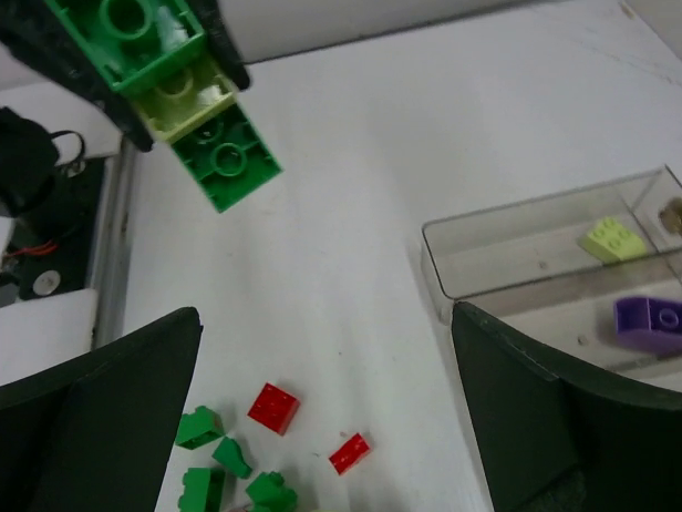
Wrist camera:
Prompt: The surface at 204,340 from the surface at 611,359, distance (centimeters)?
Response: 36.6 centimeters

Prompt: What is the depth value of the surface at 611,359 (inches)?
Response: 14.4 inches

